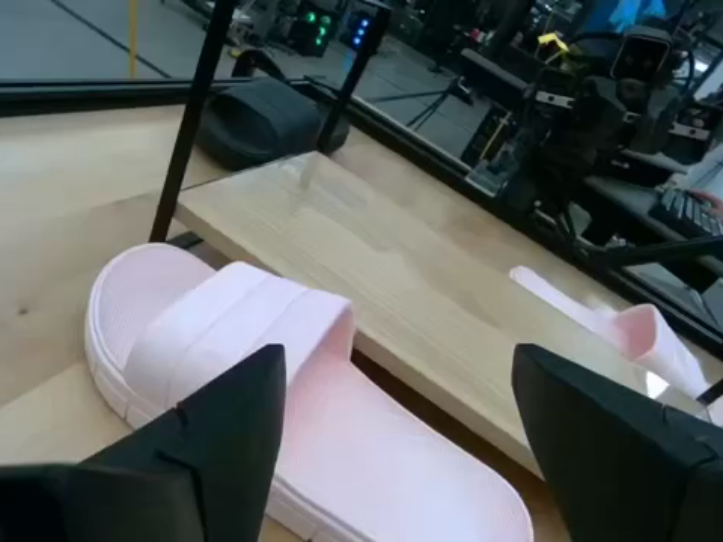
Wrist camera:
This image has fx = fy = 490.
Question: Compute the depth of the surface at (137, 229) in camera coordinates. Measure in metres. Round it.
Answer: 0.32 m

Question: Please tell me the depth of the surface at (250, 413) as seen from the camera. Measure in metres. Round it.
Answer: 0.08 m

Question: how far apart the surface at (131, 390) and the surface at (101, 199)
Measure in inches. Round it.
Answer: 7 in

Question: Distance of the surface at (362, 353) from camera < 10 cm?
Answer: No

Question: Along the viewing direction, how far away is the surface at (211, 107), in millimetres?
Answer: 473 mm

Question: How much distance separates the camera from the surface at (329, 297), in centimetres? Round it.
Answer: 25 cm

